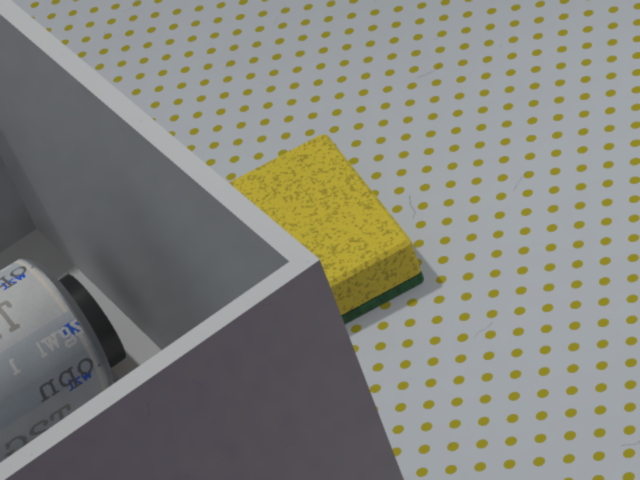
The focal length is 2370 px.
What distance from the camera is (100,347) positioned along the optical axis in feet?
3.39

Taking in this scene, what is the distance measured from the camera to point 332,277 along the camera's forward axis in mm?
1159

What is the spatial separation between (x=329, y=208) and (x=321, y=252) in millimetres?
31

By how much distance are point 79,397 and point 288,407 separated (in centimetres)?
15.1

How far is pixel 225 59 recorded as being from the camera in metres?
1.35

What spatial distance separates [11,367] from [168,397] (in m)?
0.16

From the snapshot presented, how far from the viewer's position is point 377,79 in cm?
130.6

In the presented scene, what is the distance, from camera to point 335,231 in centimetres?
118.2

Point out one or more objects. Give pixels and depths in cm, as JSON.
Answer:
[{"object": "sponge", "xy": [336, 224], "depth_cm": 118.5}]

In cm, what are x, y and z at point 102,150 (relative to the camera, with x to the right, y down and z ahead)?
(-9.6, -3.9, 104.5)

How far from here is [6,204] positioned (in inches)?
49.98

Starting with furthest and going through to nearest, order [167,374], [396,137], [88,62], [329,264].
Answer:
1. [88,62]
2. [396,137]
3. [329,264]
4. [167,374]

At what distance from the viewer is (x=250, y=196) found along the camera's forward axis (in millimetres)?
1218

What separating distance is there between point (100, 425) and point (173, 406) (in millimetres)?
31

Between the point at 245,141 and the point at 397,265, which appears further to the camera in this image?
the point at 245,141

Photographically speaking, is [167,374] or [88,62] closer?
[167,374]

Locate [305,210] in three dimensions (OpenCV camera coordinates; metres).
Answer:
(-0.007, -0.015, 1.199)

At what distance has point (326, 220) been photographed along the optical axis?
1.19 metres
